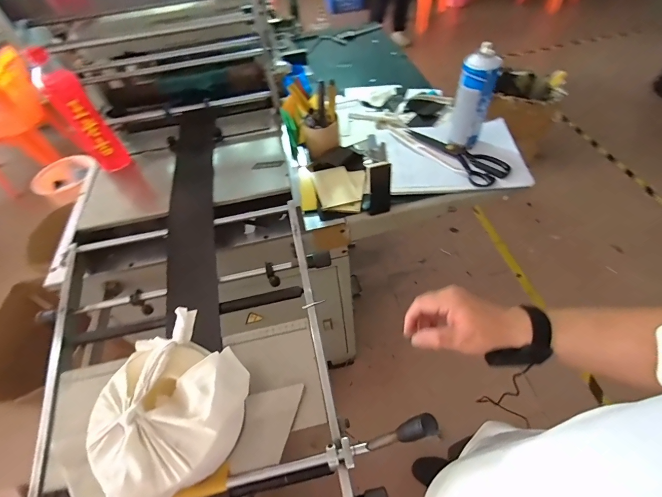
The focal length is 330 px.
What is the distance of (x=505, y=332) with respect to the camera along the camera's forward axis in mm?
386

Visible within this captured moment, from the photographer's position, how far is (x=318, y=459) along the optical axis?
0.40m

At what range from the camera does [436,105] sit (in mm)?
849

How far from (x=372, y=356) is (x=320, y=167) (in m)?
0.98

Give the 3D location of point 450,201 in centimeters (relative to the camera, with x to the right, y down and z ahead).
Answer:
(24.2, -9.5, 66.1)

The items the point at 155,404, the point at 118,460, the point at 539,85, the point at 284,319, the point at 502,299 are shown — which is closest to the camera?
the point at 118,460

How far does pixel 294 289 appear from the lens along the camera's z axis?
530 millimetres

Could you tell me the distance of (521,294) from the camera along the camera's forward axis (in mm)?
1547

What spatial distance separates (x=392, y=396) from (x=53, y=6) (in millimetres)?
1571

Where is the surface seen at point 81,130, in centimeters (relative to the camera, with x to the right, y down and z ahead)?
(-46.8, -22.1, 62.1)

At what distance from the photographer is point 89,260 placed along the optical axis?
2.025ft

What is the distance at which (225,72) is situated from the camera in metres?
0.80

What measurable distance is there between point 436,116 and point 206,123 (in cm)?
55.2

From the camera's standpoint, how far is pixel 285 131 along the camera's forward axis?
740mm

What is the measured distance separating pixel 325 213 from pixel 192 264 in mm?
267

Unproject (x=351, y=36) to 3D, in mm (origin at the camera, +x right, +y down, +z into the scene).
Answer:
(73, -753, 1169)

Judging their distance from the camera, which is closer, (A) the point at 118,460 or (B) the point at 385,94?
(A) the point at 118,460

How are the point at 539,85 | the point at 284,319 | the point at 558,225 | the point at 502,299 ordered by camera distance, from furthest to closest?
the point at 539,85, the point at 558,225, the point at 502,299, the point at 284,319

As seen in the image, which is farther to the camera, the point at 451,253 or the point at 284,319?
the point at 451,253

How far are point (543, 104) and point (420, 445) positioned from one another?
1690 mm

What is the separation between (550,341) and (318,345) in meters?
0.30

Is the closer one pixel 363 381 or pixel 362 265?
pixel 363 381

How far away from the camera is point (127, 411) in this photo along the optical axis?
36.0cm
